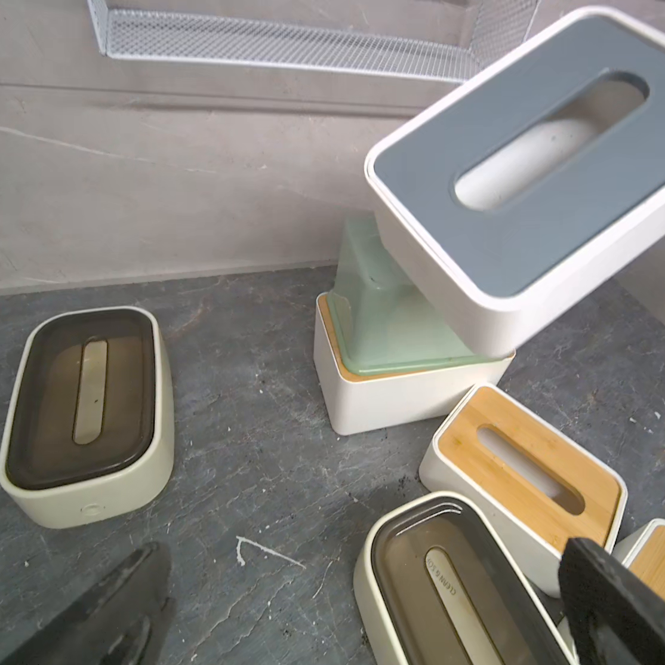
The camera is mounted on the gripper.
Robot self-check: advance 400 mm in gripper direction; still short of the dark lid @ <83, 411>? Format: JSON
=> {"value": false}
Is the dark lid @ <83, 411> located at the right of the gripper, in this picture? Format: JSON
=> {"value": false}
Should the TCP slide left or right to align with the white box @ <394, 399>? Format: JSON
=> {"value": "right"}
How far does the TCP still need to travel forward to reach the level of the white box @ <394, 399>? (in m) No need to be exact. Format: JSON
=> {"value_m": 0.30}
